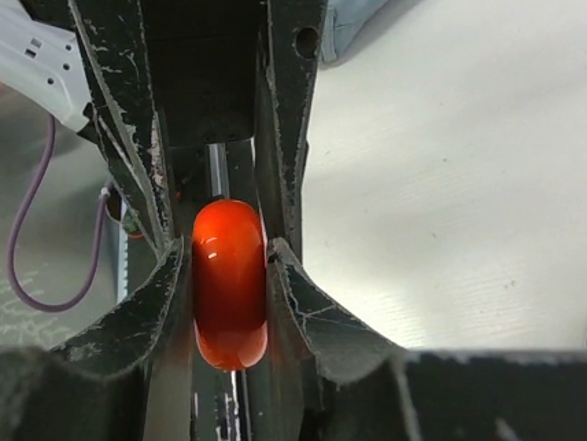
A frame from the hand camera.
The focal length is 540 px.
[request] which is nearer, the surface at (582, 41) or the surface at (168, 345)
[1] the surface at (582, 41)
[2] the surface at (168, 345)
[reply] [2]
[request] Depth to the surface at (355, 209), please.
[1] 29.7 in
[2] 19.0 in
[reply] [2]
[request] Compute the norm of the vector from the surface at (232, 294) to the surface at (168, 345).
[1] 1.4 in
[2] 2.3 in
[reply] [2]
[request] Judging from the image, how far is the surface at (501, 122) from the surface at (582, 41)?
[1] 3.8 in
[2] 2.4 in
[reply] [1]
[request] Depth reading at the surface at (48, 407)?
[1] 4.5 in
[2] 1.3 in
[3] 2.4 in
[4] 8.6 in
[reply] [2]
